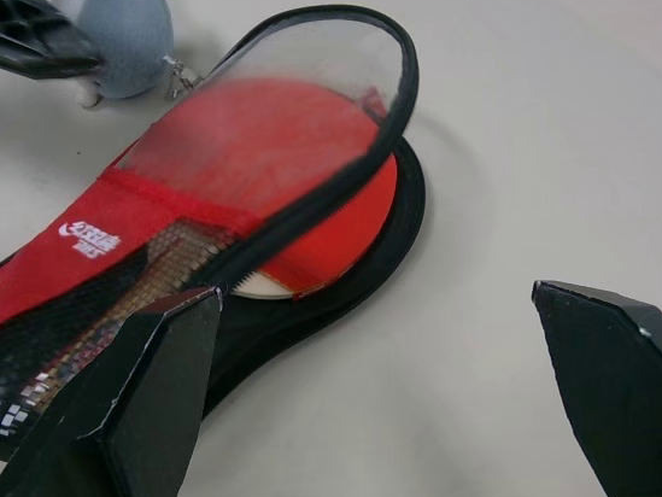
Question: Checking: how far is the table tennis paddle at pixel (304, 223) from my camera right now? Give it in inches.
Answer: ~7.1 in

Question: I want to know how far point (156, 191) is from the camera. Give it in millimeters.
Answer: ~196 mm

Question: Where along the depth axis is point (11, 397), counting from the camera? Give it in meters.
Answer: ~0.153 m

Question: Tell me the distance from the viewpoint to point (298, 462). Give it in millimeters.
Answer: ~186 mm

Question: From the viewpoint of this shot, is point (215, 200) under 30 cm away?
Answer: Yes

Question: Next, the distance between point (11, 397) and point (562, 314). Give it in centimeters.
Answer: ~16.7 cm

